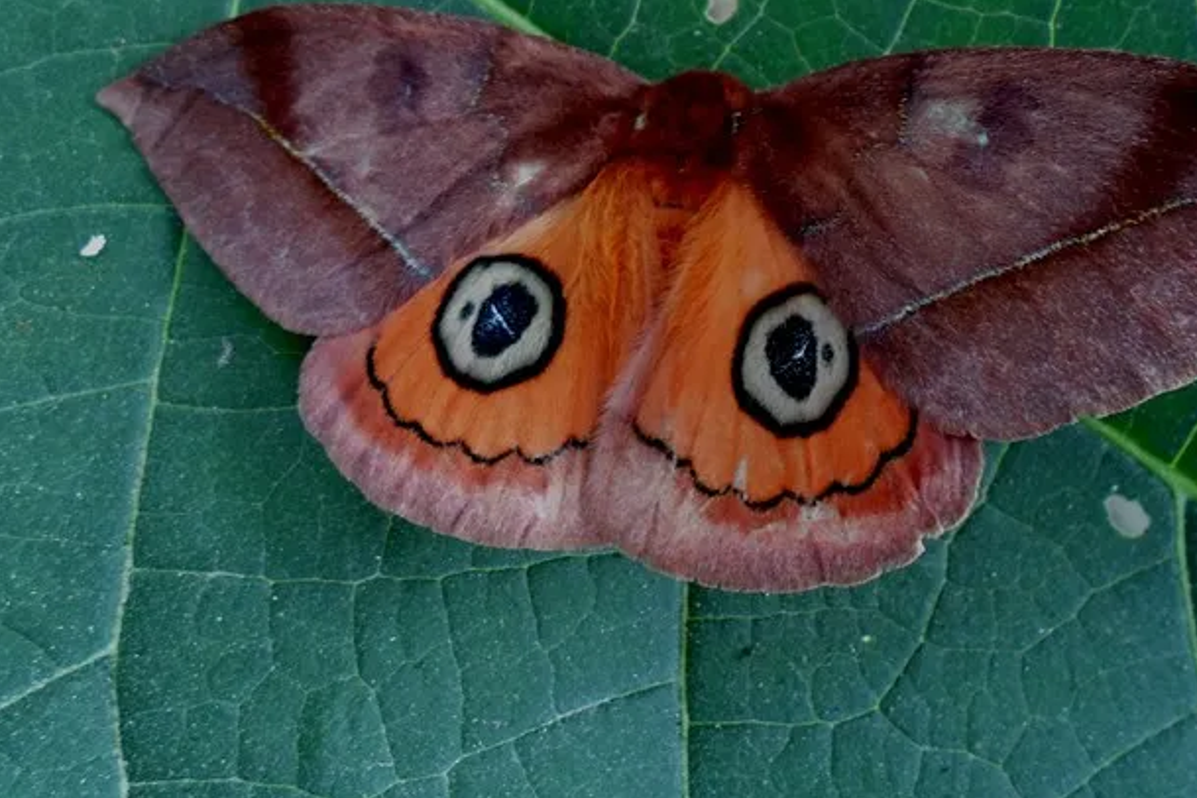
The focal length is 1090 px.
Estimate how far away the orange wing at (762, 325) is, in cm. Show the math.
Opposite edges: (691, 220), (963, 521)
Actual span ≈ 3.1 cm
Span in the image = √((963 - 691)² + (521 - 220)²) = 406 px
Depth = focal length × actual span / span in the image = 1090 × 3.1 / 406 = 8.3 cm
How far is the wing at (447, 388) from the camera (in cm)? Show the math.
Opposite edges: (600, 174), (600, 547)
Actual span ≈ 3.1 cm
Span in the image = 547 - 174 = 373 px
Depth = focal length × actual span / span in the image = 1090 × 3.1 / 373 = 9.1 cm
